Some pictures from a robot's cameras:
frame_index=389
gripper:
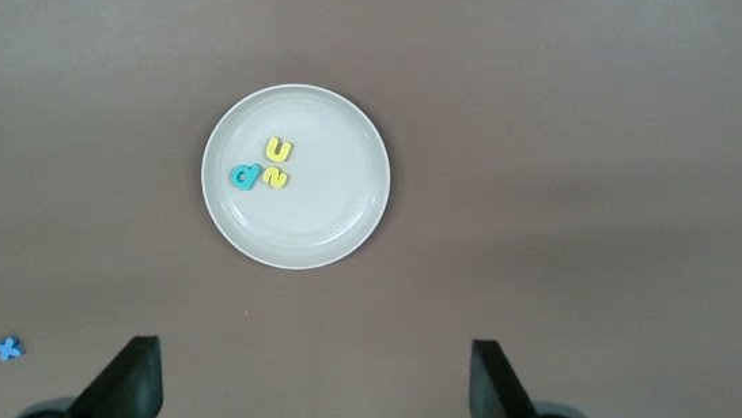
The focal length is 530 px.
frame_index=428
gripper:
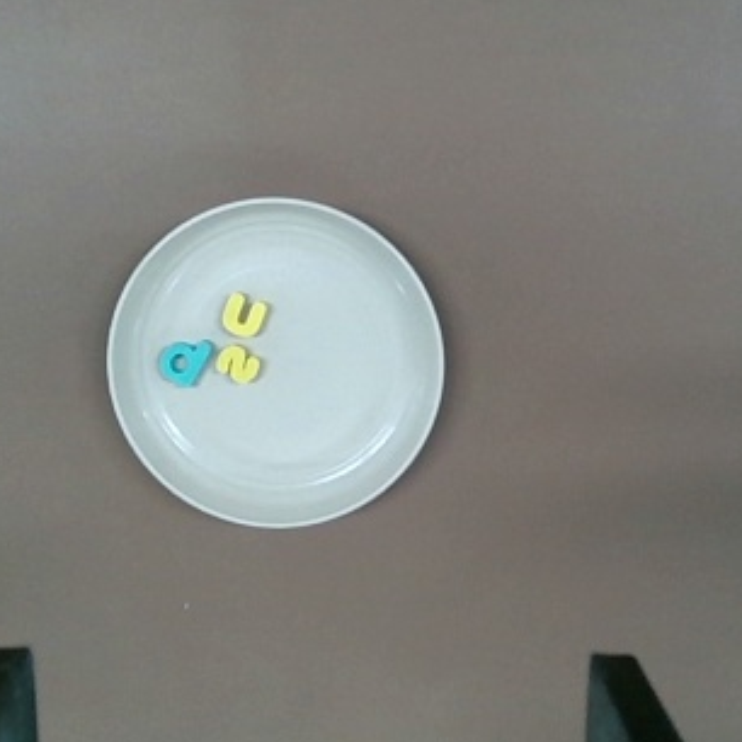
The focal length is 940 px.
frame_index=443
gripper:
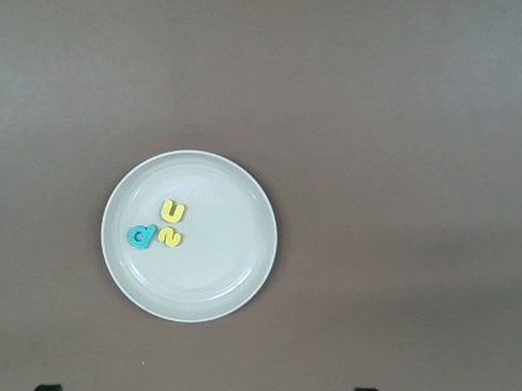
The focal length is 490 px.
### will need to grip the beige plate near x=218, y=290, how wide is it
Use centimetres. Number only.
20.0

